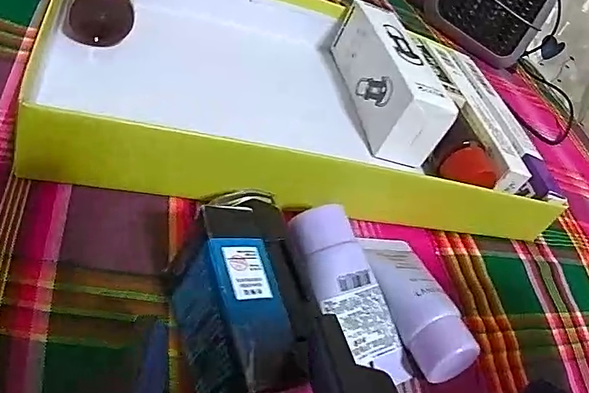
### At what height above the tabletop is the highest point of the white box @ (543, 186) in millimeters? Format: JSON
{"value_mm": 38}

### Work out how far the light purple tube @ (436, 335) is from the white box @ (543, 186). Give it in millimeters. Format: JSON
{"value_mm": 135}

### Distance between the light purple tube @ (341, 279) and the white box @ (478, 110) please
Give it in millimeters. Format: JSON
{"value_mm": 168}

